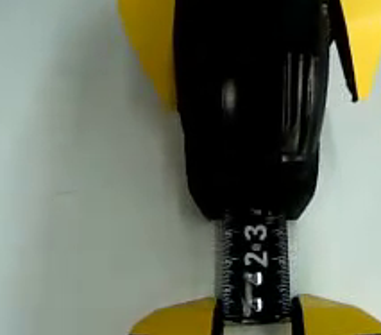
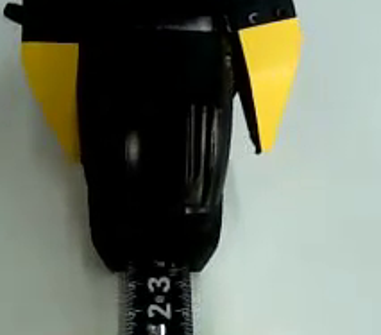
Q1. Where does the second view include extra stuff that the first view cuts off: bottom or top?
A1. top

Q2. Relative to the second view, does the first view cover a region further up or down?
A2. down

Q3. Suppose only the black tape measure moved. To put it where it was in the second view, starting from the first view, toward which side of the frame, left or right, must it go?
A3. left

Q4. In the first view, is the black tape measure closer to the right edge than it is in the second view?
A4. yes

